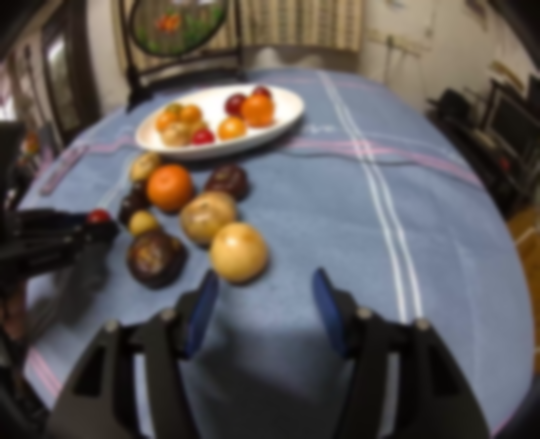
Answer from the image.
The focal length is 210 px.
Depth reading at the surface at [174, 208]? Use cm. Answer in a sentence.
Along the camera's viewing axis, the surface at [174, 208] is 17.3 cm out.
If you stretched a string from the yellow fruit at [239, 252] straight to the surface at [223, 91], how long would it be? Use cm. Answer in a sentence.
The distance of the yellow fruit at [239, 252] from the surface at [223, 91] is about 36.3 cm.
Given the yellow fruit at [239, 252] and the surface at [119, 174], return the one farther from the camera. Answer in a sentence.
Between the yellow fruit at [239, 252] and the surface at [119, 174], the more distant from the lens is the surface at [119, 174].
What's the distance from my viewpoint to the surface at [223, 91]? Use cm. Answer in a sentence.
The depth of the surface at [223, 91] is 34.6 cm.
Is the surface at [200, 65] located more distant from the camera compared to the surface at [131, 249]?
Yes.
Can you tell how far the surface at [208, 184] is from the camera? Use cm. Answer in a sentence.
The distance between the lens and the surface at [208, 184] is 18.0 cm.
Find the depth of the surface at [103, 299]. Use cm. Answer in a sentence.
The estimated depth of the surface at [103, 299] from the camera is 12.2 cm.
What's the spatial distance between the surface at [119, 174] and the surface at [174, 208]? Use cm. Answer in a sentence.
Measured in 3D, the distance from the surface at [119, 174] to the surface at [174, 208] is 14.5 cm.
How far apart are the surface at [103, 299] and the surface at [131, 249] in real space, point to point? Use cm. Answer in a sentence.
The distance of the surface at [103, 299] from the surface at [131, 249] is about 5.7 cm.
